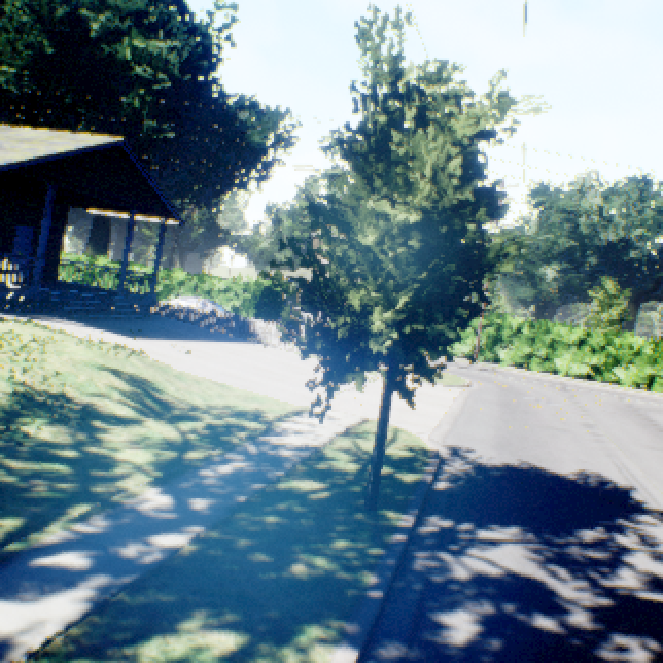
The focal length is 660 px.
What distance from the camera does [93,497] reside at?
831 cm

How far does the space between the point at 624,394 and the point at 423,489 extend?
30593 millimetres

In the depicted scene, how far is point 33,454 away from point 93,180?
15984mm

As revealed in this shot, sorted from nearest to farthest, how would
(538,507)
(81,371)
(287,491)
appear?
(287,491), (538,507), (81,371)

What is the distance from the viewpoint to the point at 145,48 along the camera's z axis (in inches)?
2481

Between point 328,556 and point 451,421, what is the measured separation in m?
11.4

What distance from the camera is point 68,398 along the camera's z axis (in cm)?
1206

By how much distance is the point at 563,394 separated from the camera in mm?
31220

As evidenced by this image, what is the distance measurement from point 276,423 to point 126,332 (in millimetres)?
9817

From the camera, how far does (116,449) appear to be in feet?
34.3

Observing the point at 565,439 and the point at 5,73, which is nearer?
the point at 565,439

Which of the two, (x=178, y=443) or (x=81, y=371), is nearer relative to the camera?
(x=178, y=443)

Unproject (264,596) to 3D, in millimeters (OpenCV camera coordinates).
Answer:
(-614, 2421, 6216)

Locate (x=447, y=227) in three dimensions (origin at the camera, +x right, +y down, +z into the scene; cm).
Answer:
(152, -137, 851)

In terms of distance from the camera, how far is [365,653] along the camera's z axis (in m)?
5.75

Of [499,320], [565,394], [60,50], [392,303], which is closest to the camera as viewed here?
[392,303]

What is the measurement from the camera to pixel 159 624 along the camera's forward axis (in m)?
5.44

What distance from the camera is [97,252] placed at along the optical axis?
78.0 m

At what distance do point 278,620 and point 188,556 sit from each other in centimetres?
141

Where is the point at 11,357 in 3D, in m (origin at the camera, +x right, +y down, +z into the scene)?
(-6.10, 0.46, 12.59)

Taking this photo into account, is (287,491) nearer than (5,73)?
Yes

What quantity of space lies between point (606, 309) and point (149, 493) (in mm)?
61492

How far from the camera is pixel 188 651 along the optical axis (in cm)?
513
